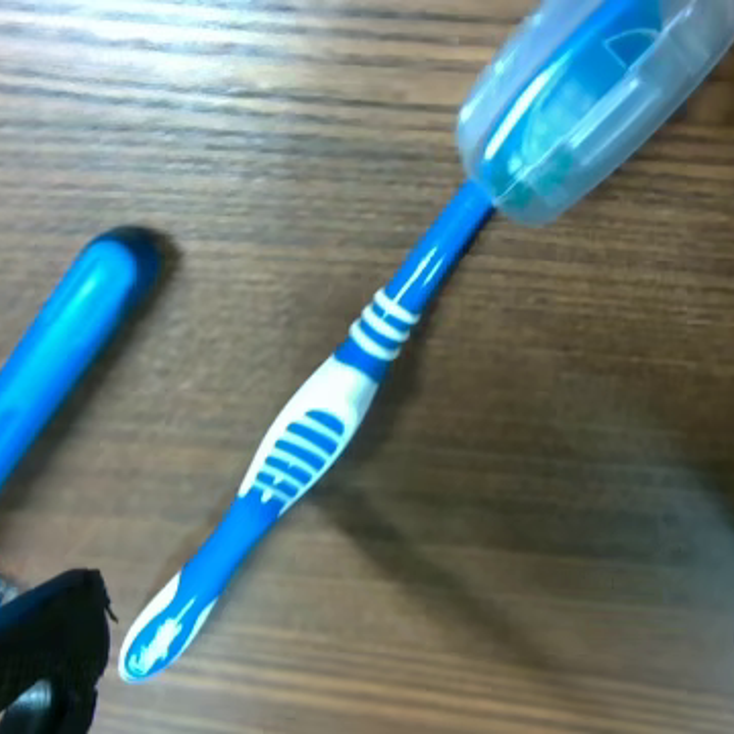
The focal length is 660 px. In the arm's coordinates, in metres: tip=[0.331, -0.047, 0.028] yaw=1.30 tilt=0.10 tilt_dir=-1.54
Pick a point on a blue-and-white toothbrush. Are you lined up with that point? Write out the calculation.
Blue-and-white toothbrush: at (604, 62)
Going straight down, the gripper lands at: (441, 447)
Error right in the picture ≈ 0.019 m
Error up in the picture ≈ 0.071 m
Picture right, in the arm's axes = (cos(yaw), sin(yaw)) = (cos(1.30), sin(1.30)) = (0.267, 0.964)
Picture up, in the arm's axes = (-sin(yaw), cos(yaw)) = (-0.964, 0.267)
Move = error right × picture right + error up × picture up = 0.019 × (0.267, 0.964) + 0.071 × (-0.964, 0.267) = (-0.063, 0.037) m
Target = tip + move = (0.331, -0.047) + (-0.063, 0.037) = (0.268, -0.010) m
Length of the move = √((-0.063)² + 0.037²) = 0.073 m
Lined up (within 0.02 m)? 0.073 ≥ 0.02, so no
